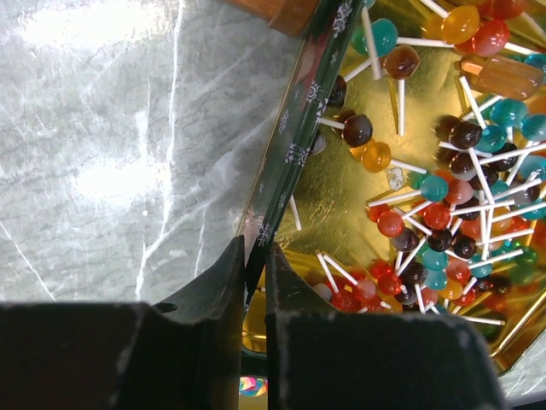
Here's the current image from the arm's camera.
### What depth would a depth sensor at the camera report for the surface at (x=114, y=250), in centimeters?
17.8

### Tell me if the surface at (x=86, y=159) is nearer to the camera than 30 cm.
yes

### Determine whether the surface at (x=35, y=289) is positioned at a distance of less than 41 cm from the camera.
yes

